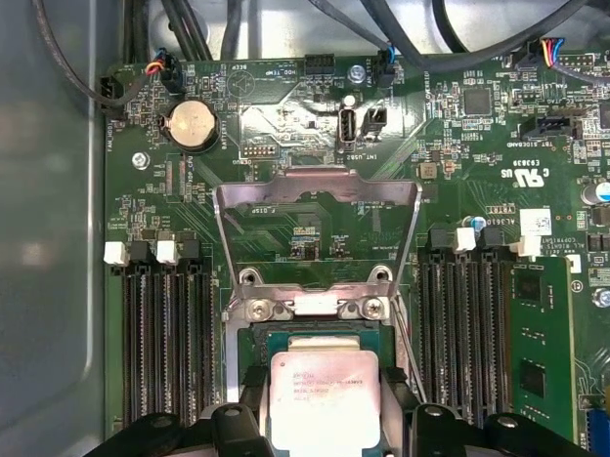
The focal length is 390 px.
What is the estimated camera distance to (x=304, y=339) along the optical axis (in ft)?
0.505

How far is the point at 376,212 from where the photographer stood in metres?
0.165

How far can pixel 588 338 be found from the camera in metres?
0.161

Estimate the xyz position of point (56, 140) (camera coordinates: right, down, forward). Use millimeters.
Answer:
(-90, -32, 139)

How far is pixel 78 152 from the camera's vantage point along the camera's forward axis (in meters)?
0.153

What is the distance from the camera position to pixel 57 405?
136mm

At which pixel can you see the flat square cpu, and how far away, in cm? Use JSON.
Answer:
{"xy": [320, 402], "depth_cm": 15.0}

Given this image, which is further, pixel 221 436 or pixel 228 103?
pixel 228 103

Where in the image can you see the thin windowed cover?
(318, 182)

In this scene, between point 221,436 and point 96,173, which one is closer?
point 221,436

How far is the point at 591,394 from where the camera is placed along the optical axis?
16.0 cm

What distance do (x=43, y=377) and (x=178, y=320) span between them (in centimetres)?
4.9

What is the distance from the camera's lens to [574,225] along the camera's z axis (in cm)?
16.4

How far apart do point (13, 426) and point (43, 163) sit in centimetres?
8.4

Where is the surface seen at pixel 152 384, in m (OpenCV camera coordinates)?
(-0.064, 0.065, 0.160)

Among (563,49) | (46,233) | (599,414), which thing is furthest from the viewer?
(563,49)

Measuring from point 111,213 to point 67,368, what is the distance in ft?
0.209

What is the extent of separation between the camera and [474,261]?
0.158m

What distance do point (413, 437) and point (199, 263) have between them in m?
0.101
